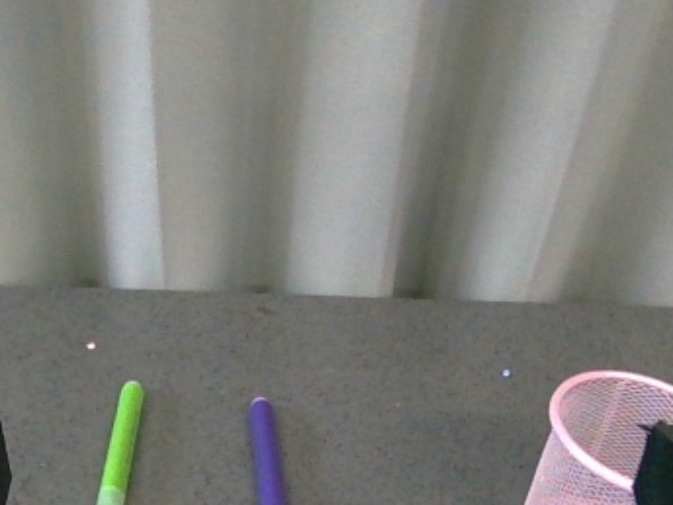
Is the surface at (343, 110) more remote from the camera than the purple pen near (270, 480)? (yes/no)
Yes.
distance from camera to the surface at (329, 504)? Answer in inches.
17.9 inches.
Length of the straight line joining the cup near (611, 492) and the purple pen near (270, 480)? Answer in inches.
7.4 inches.
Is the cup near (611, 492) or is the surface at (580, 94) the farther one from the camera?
The surface at (580, 94).
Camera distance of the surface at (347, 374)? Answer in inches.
22.4 inches.
